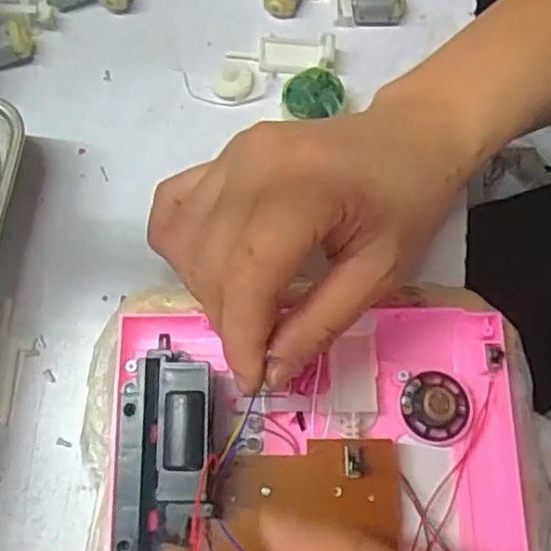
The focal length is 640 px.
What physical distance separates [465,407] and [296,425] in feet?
0.232

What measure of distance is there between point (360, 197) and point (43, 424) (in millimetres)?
191

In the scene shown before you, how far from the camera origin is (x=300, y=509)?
258 mm

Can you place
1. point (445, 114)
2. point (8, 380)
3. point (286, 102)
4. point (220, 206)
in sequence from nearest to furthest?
point (220, 206) < point (445, 114) < point (8, 380) < point (286, 102)

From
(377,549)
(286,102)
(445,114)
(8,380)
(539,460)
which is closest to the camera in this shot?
(377,549)

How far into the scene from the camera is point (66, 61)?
0.352 m

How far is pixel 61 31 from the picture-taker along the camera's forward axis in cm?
35.7

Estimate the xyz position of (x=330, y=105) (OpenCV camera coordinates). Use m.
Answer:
(0.028, -0.088, 0.331)

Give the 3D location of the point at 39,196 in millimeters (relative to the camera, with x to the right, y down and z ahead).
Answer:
(-125, -42, 333)

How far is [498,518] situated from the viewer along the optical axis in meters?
0.268

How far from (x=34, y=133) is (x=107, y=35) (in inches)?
2.81

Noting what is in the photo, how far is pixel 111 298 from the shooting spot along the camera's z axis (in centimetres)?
31.8

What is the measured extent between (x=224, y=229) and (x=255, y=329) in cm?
3.5

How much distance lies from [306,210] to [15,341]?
0.179m

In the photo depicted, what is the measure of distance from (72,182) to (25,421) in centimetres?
12.4

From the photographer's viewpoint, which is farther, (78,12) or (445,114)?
(78,12)

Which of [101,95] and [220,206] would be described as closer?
[220,206]

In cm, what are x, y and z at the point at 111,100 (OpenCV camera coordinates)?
(-9.0, -9.6, 34.6)

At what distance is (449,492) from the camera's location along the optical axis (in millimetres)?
272

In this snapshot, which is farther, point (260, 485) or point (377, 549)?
point (260, 485)

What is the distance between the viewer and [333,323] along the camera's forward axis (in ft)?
0.732

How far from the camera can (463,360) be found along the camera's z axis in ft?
0.921

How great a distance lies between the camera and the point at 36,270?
320mm
